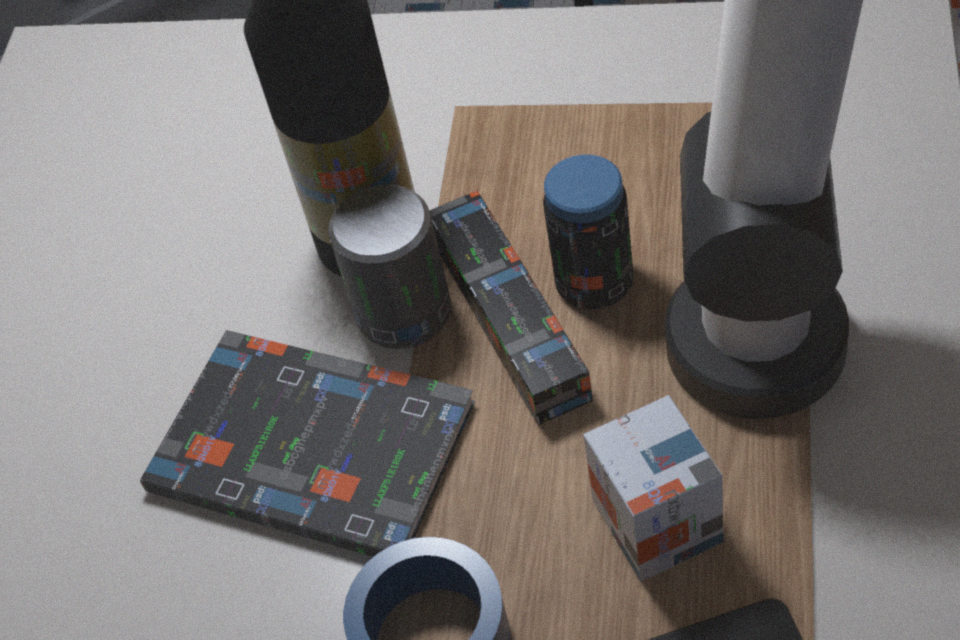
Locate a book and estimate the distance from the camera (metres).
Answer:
(310,443), 1.098 metres

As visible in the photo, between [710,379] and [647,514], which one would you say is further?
[710,379]

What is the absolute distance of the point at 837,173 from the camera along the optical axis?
47.61 inches

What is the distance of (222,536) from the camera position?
1081mm

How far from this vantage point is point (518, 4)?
8.856 ft

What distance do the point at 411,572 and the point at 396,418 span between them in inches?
5.29

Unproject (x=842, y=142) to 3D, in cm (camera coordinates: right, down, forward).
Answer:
(29.1, -14.2, 122.8)

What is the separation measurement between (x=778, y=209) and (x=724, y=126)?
0.065 metres

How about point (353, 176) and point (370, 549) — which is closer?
point (370, 549)

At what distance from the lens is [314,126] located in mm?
1072

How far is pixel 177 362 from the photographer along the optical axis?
1.181 m

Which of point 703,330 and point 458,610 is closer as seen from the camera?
point 458,610

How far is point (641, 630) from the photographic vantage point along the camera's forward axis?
3.257 ft

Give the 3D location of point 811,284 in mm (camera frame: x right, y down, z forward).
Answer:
(210, -22, 970)

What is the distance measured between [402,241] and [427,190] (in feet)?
0.615

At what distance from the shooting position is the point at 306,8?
1.009m

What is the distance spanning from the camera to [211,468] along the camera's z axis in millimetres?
1096

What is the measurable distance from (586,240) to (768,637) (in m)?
0.302
